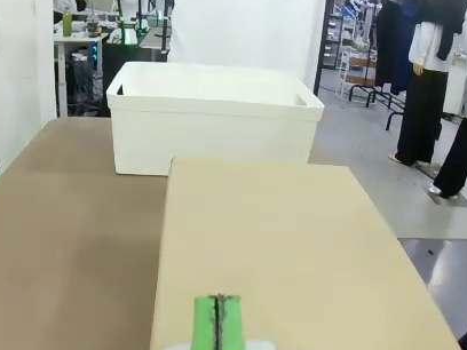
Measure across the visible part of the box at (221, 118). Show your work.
Actual size ≈ 33.3 cm
Edges: (112, 118), (321, 118)
Apparent size = 321 - 112 = 209 px
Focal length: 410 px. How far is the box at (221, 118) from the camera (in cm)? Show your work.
Depth = focal length · actual size / apparent size = 410 · 33.3 / 209 = 65.3 cm
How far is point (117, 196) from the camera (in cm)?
63.5
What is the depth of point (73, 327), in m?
0.397
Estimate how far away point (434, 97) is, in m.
2.640
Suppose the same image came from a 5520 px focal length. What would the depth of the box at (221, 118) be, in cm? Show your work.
Depth = focal length · actual size / apparent size = 5520 · 33.3 / 209 = 879.5 cm
